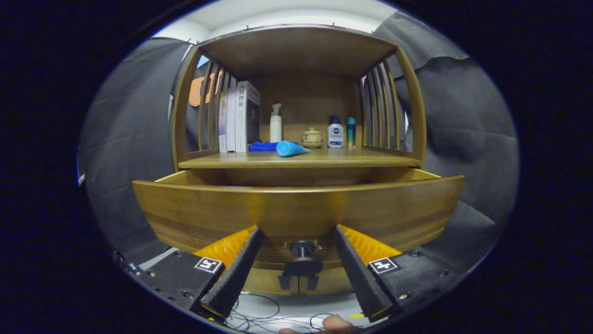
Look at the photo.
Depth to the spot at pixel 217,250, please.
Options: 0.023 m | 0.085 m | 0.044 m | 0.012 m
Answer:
0.085 m
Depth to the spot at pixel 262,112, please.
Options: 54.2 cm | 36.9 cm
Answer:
54.2 cm
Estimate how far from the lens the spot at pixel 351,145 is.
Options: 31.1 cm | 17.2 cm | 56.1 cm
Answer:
56.1 cm
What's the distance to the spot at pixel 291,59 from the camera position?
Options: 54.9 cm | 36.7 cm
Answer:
36.7 cm
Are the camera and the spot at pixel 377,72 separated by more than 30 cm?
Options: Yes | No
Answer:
Yes
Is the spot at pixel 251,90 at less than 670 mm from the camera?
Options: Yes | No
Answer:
Yes
